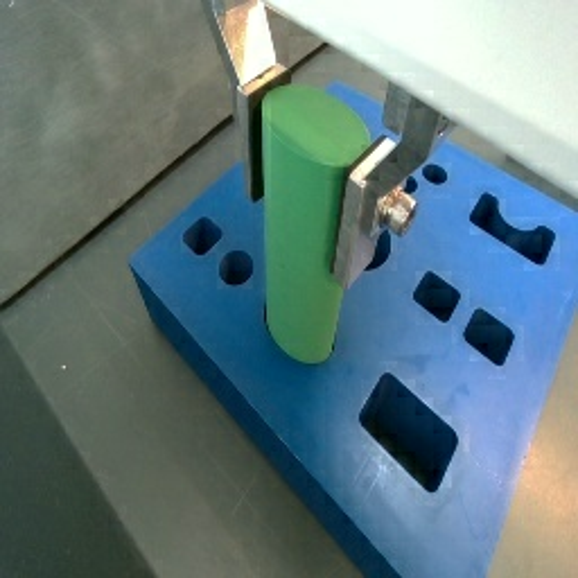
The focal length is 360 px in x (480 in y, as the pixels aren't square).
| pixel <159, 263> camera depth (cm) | 23.3 |
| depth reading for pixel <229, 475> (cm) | 21.7 |
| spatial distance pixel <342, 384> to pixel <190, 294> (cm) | 10.1 |
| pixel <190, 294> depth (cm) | 22.0 |
